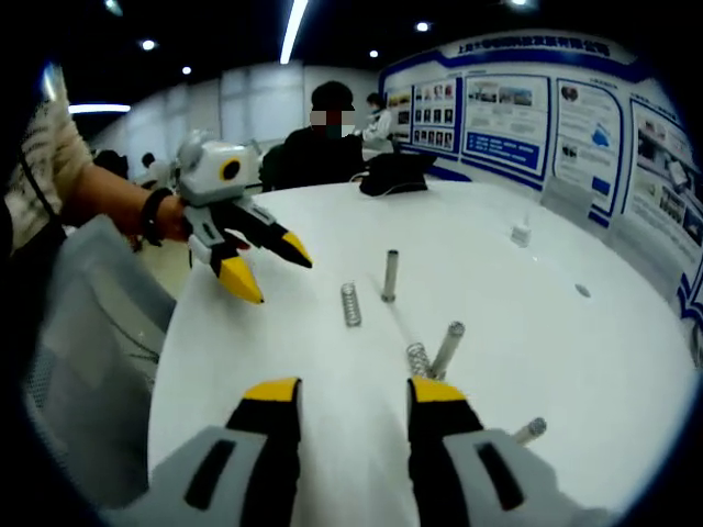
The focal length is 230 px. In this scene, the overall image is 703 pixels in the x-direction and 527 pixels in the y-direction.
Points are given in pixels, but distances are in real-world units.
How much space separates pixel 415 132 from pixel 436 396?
3829 millimetres

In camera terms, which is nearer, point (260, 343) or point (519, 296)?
point (260, 343)

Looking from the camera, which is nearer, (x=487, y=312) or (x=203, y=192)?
(x=203, y=192)

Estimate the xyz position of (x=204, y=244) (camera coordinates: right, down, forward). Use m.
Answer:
(-0.134, -0.024, 0.174)

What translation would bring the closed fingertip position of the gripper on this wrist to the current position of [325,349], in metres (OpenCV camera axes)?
(-0.030, 0.006, 0.066)

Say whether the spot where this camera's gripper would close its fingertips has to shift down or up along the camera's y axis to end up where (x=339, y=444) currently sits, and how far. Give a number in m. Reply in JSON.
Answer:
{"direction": "down", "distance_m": 0.053}

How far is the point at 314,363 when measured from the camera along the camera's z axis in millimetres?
179

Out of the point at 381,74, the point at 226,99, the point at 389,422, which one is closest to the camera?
the point at 389,422

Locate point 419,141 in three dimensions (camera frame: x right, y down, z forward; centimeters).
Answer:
(97.7, -200.1, 305.3)

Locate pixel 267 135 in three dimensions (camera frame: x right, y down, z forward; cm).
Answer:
(-163.3, -252.6, 354.1)

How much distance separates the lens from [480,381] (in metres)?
0.158

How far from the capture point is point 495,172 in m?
1.976

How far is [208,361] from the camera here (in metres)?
0.168

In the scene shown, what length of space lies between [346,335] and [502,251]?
0.320 metres

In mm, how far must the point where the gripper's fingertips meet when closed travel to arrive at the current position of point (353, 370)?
53

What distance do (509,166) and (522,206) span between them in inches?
67.15

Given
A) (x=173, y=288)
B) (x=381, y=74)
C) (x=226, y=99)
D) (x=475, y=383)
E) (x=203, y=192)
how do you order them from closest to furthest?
(x=475, y=383)
(x=203, y=192)
(x=173, y=288)
(x=226, y=99)
(x=381, y=74)

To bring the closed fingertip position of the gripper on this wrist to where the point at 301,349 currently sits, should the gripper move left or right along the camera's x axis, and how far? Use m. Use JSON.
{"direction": "left", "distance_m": 0.051}

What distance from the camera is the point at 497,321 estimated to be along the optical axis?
21.6 centimetres

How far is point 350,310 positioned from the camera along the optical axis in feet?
0.746

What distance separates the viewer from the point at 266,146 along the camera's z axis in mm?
3649

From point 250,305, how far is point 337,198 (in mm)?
418

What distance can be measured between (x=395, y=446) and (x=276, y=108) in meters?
4.713

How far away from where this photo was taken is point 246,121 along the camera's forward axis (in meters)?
3.246

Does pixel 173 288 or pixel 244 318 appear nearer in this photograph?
pixel 244 318

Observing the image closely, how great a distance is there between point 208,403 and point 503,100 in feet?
9.180

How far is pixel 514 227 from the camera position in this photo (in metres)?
0.367
